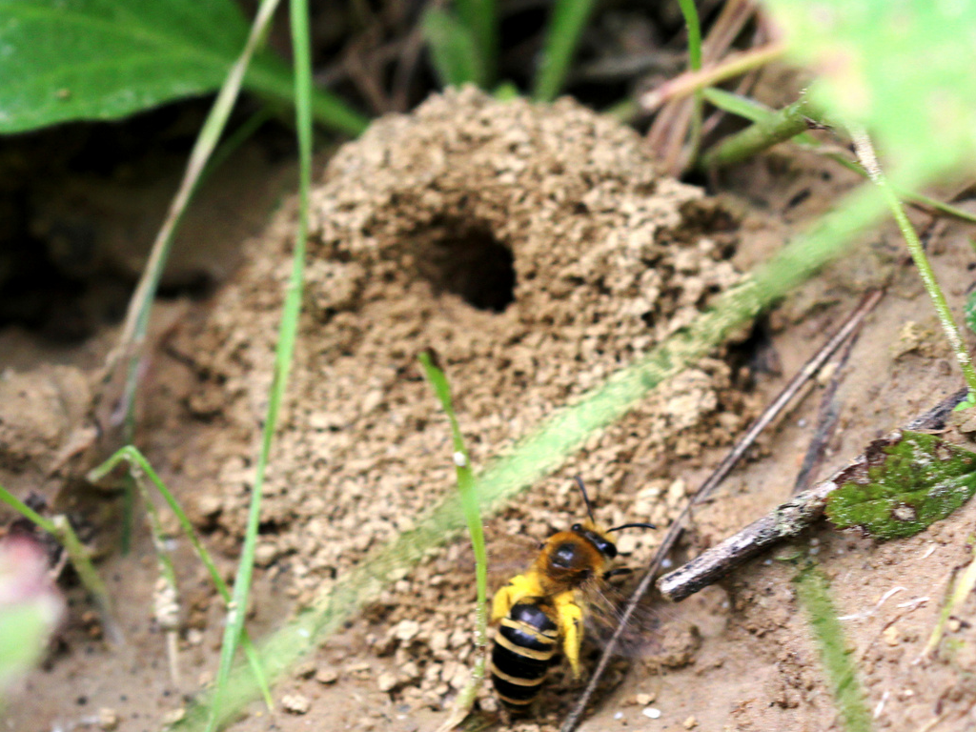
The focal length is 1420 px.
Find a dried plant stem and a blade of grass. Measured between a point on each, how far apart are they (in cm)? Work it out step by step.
Dried plant stem: at (682, 521), depth ≈ 10.0 cm
Blade of grass: at (569, 431), depth ≈ 10.2 cm
Offset across the image ≈ 1.0 cm
Depth offset = 10.2 − 10.0 = 0.2 cm
Total distance = √(offset across the image² + depth offset²) = √(1.0² + 0.2²) = 1.0 cm
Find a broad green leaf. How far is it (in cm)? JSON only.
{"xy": [81, 34], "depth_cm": 12.2}
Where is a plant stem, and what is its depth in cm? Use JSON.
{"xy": [923, 270], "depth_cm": 9.1}
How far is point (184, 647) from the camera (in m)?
0.108
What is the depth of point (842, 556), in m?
0.091
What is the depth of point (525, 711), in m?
0.098
